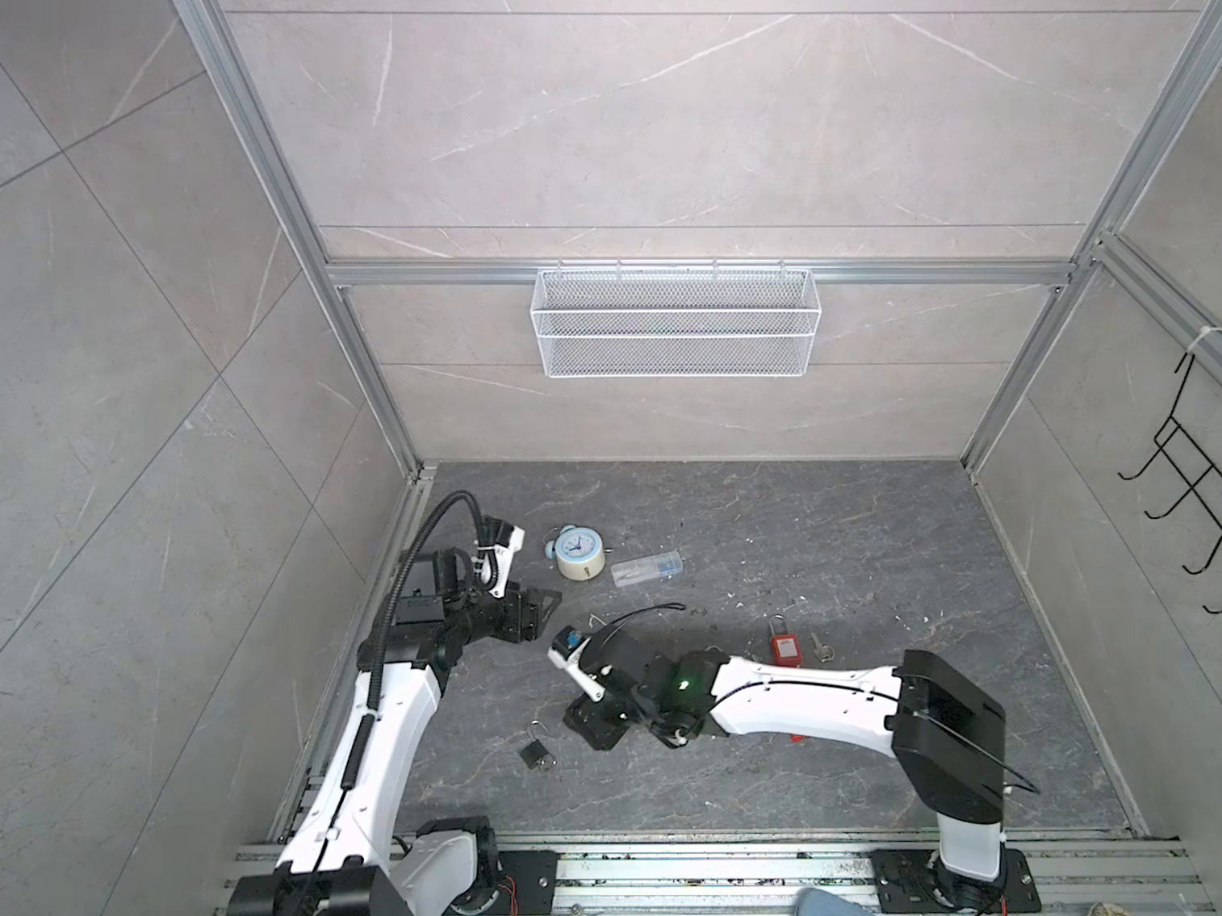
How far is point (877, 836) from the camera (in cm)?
80.6
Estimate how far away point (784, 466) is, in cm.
123.6
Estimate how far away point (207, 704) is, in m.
0.728
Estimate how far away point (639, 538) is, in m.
1.111
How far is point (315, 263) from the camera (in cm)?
90.6
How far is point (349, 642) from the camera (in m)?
1.028
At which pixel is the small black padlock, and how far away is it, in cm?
(534, 753), 85.9 cm
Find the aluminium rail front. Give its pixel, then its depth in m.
(621, 874), 1.079 m
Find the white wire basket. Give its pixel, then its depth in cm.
(583, 336), 101.2 cm
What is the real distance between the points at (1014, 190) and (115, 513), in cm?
120.5
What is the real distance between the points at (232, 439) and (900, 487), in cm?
112.5
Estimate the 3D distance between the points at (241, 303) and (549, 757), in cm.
75.2
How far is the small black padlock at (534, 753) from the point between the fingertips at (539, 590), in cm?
24.7
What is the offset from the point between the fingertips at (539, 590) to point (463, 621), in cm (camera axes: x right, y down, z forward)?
-5.2, 1.5, -15.6
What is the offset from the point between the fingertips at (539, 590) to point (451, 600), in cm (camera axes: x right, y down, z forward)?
-6.3, -1.0, -16.2
